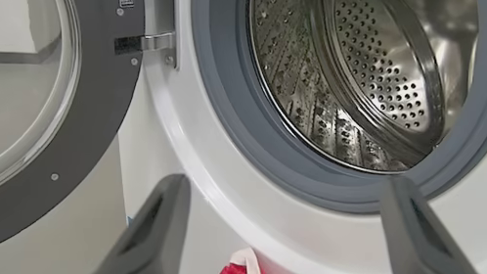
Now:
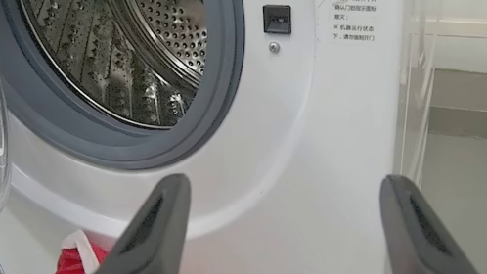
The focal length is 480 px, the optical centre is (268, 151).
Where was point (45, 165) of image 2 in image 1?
[231, 174]
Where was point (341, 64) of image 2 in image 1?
out of view
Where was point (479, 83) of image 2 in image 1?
out of view
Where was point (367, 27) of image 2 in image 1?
out of view
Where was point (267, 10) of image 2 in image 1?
out of view
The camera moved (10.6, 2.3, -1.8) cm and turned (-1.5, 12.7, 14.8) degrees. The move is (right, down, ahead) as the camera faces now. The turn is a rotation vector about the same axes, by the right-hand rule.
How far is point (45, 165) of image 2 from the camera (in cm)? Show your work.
Match in image 1: (231, 174)
Lens distortion: small
Corrected for the turn = (231, 174) rotated by (1.5, -12.7, -14.8) degrees = (128, 185)
Disparity in x = 128 − 45 = 83 px
Pixels from centre = 128 − 268 = -140 px
Depth = (focal length × move right − pixels from centre × move ahead) / disparity = (480 × 10.6 − (-140) × (-1.8)) / 83 = (5088 − 252) / 83 = 4836 / 83 = 58.3 cm
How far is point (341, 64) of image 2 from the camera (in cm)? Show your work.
Match in image 1: out of view, so can't triangulate
Depth by eye ≈ 35.9 cm
